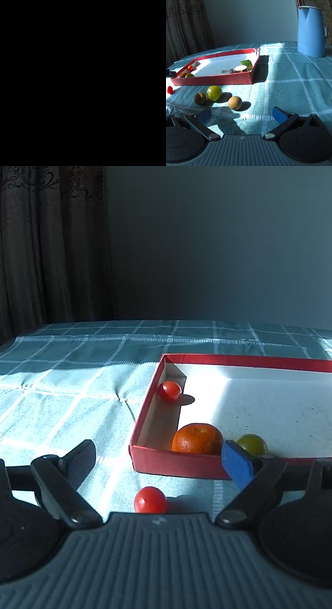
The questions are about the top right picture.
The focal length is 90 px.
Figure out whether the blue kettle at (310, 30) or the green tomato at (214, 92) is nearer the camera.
The green tomato
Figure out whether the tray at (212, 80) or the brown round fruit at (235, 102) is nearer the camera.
The brown round fruit
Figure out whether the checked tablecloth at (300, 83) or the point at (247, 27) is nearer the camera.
The checked tablecloth at (300, 83)
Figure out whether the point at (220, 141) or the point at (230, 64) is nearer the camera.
The point at (220, 141)
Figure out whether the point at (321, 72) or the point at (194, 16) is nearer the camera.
The point at (321, 72)
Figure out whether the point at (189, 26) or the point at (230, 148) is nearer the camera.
The point at (230, 148)
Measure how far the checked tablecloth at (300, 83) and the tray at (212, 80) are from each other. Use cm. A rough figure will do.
Roughly 23 cm
